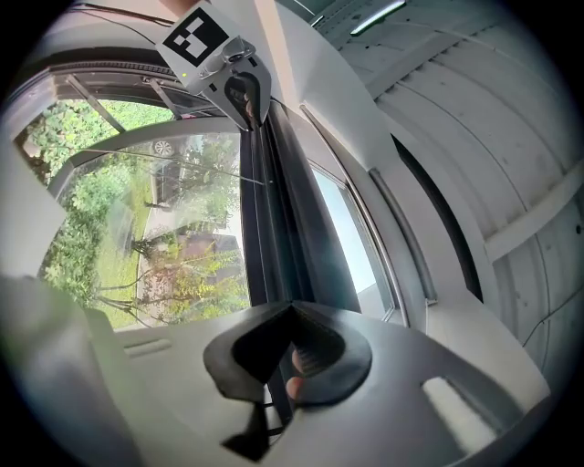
Q: Pixel (292, 157) — depth?
(1) 18.5 cm
(2) 39.4 cm
A: 1
Q: Are the camera and pixel (271, 169) separated by more than 8.7 cm?
(1) Yes
(2) No
A: 1
Q: how far between pixel (278, 168) and pixel (354, 142)
(1) 80.1 cm
(2) 23.2 cm
(3) 35.1 cm
(4) 53.0 cm
A: 4
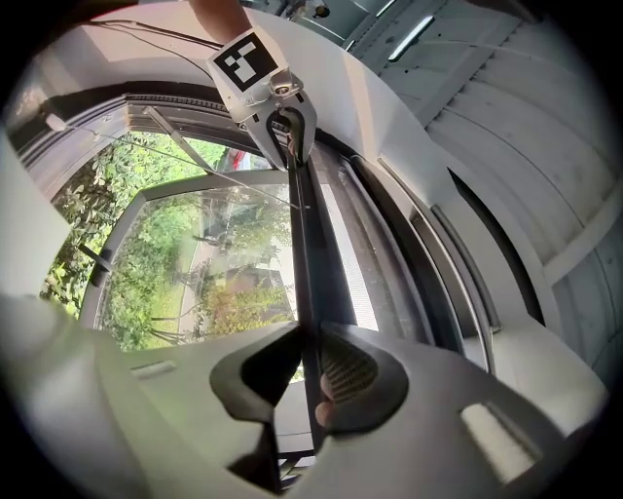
Q: Pixel (352, 217) — depth?
(1) 71.2 cm
(2) 34.9 cm
A: 2
Q: Are the camera and pixel (376, 214) separated by more than 14 cm?
(1) No
(2) Yes
A: 2
Q: how far between pixel (352, 217) and pixel (394, 171)
(1) 26.9 cm
(2) 37.9 cm
(3) 19.1 cm
(4) 53.3 cm
A: 2
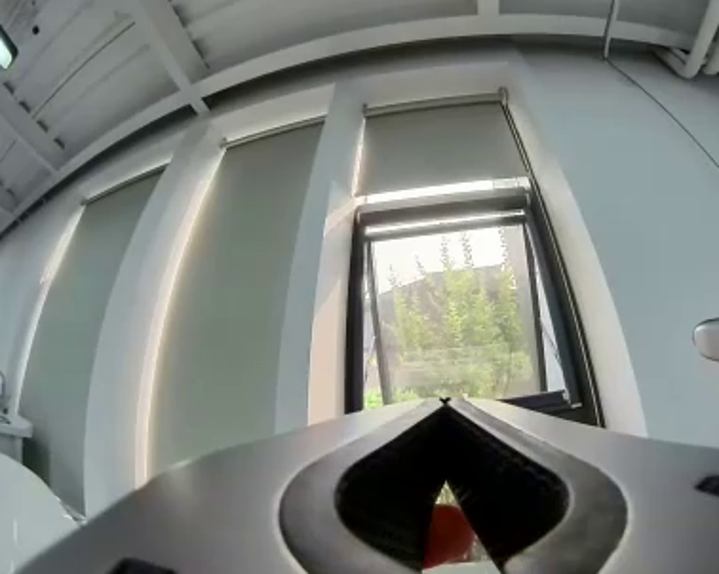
Q: Pixel (291, 354) — depth?
(1) 72.0 cm
(2) 107.3 cm
A: 1
Q: Are the camera and pixel (295, 194) separated by more than 200 cm?
(1) Yes
(2) No
A: 2
Q: how far between pixel (291, 354) and pixel (194, 257)
(1) 224.2 cm
(2) 87.1 cm
(3) 139.7 cm
(4) 359.7 cm
A: 2
